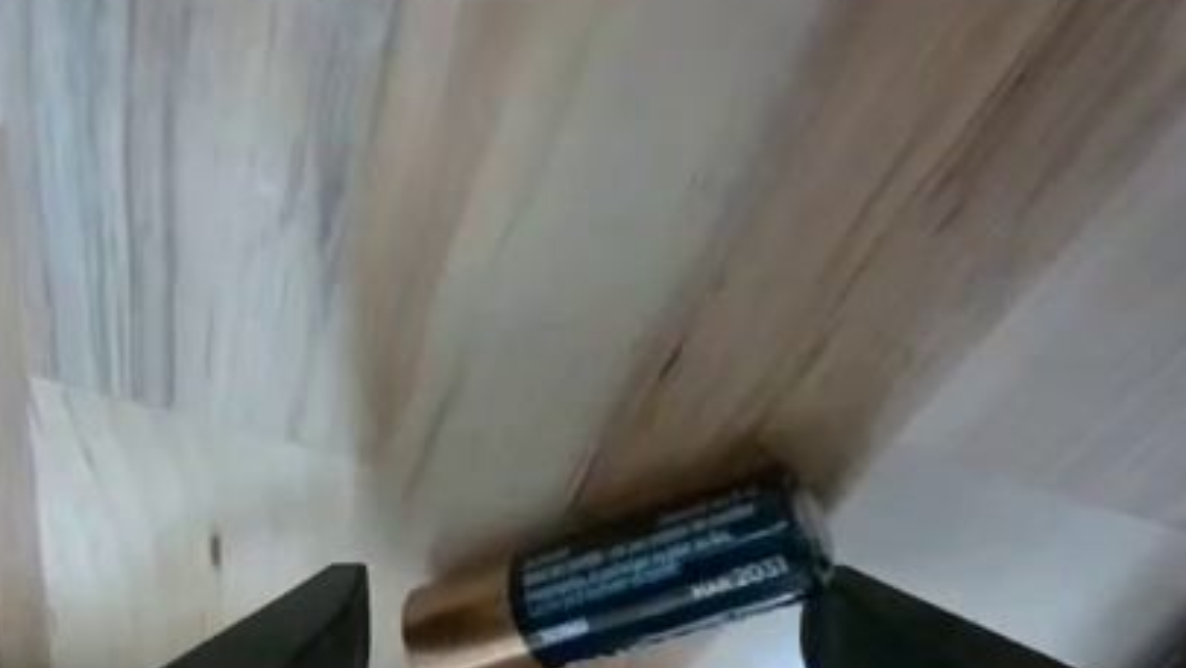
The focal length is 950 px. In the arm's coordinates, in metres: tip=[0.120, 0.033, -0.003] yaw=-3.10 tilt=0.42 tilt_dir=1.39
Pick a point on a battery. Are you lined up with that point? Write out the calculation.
Battery: at (616, 584)
Where the gripper would land: (592, 611)
Offset right in the image ≈ 0.002 m
Offset up in the image ≈ 0.007 m
Image right, in the arm's axes = (cos(yaw), sin(yaw)) = (cos(-3.10), sin(-3.10)) = (-0.999, -0.042)
Image up, in the arm's axes = (-sin(yaw), cos(yaw)) = (0.042, -0.999)
Move = offset right × image right + offset up × image up = 0.002 × (-0.999, -0.042) + 0.007 × (0.042, -0.999) = (-0.002, -0.007) m
Goal = tip + move = (0.120, 0.033) + (-0.002, -0.007) = (0.118, 0.026) m
Length of the move = √((-0.002)² + (-0.007)²) = 0.007 m
Lined up (within 0.02 m)? 0.007 < 0.02, so yes
